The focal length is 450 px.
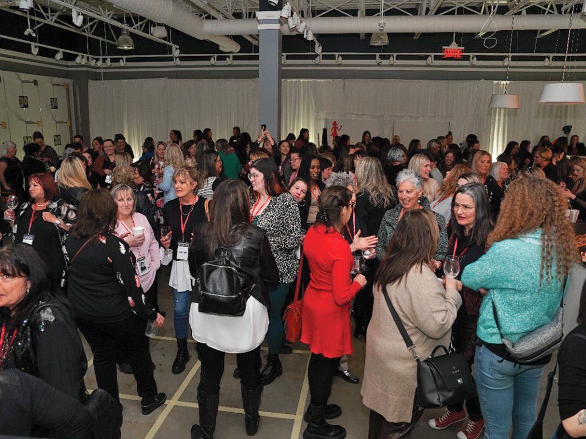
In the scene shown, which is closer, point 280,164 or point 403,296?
point 403,296

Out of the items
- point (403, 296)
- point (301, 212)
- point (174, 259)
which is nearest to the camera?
point (403, 296)

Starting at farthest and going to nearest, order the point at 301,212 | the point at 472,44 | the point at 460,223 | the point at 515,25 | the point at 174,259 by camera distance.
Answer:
1. the point at 472,44
2. the point at 515,25
3. the point at 301,212
4. the point at 174,259
5. the point at 460,223

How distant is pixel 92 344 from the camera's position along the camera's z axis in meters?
2.79

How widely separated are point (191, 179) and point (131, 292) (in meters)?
1.15

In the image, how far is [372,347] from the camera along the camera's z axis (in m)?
2.31

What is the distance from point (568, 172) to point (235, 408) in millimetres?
4648

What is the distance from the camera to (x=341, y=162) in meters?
6.02

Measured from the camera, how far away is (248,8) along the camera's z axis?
11.2 metres

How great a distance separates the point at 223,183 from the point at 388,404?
1.45 meters

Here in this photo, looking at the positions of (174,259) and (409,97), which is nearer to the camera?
(174,259)

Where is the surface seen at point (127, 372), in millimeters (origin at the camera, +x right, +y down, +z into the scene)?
(-1348, 1245, 3650)

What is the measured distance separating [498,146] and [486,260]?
11.8 metres

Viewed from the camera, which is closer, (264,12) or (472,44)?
(264,12)

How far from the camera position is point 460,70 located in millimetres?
12117

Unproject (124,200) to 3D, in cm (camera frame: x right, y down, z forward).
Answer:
(-123, -14, 329)

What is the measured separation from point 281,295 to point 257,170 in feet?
2.99

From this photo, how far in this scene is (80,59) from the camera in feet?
38.8

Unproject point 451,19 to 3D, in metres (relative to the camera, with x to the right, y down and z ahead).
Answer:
(3.07, -3.87, 8.69)

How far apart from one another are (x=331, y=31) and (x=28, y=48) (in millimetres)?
8347

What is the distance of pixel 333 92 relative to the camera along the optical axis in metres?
12.8

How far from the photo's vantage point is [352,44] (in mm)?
12516

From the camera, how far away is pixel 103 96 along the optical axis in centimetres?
1414
